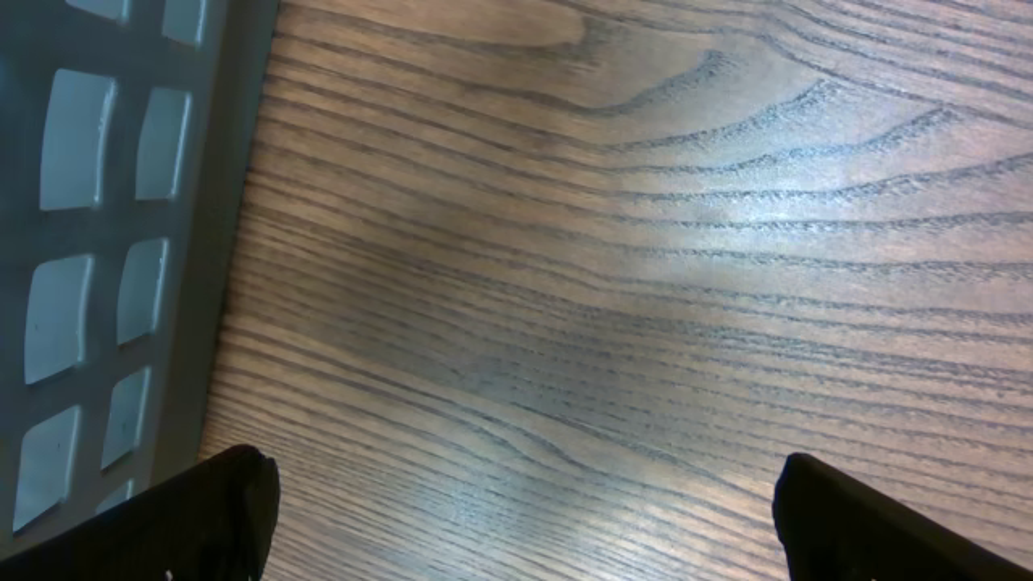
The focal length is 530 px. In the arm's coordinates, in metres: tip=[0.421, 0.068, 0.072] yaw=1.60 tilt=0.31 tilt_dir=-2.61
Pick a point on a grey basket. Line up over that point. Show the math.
Grey basket: at (131, 73)
Where the gripper would land: (551, 354)
Error right in the image ~ -0.080 m
Error up in the image ~ 0.073 m
Image right, in the arm's axes = (cos(yaw), sin(yaw)) = (cos(1.60), sin(1.60)) = (-0.029, 1.000)
Image up, in the arm's axes = (-sin(yaw), cos(yaw)) = (-1.000, -0.029)
Move = error right * image right + error up * image up = -0.080 * (-0.029, 1.000) + 0.073 * (-1.000, -0.029) = (-0.071, -0.082) m
New position = tip + move = (0.421, 0.068) + (-0.071, -0.082) = (0.350, -0.014) m
Length of the move = sqrt((-0.071)**2 + (-0.082)**2) = 0.108 m
Lined up before the move (within 0.02 m)? 0.108 >= 0.02, so no
